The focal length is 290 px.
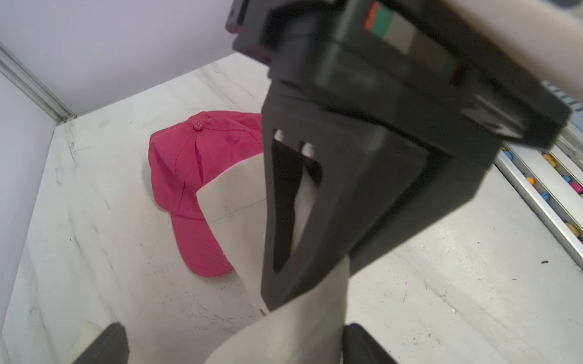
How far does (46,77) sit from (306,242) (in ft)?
2.511

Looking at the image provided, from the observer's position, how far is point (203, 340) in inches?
13.38

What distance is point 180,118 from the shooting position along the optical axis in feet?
1.752

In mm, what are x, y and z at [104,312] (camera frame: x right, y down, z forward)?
(-260, 170, 370)

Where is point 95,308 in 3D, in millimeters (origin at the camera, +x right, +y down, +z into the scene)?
(-275, 167, 373)

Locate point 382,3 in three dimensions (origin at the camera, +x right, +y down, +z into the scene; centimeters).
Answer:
(1.9, -3.6, 6.7)

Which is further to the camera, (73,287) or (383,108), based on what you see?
(73,287)

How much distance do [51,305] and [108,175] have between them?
21.4 cm

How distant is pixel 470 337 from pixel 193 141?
385mm

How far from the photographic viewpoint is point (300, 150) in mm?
103

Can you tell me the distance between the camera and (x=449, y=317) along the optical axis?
327 millimetres

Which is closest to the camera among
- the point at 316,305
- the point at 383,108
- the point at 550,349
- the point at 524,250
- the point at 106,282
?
the point at 383,108

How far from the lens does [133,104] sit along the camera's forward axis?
583 mm

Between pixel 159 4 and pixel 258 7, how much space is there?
0.604 metres

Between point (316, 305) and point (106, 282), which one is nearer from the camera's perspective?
point (316, 305)

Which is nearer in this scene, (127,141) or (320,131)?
(320,131)

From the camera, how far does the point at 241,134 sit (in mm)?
407

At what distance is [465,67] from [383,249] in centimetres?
5.6

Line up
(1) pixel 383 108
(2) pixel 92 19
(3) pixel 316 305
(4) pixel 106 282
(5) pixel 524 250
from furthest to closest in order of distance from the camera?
1. (2) pixel 92 19
2. (4) pixel 106 282
3. (5) pixel 524 250
4. (3) pixel 316 305
5. (1) pixel 383 108

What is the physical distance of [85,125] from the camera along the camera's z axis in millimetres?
575

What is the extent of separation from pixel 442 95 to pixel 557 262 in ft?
1.153

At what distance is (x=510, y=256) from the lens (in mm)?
348

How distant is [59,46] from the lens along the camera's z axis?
53.2 centimetres
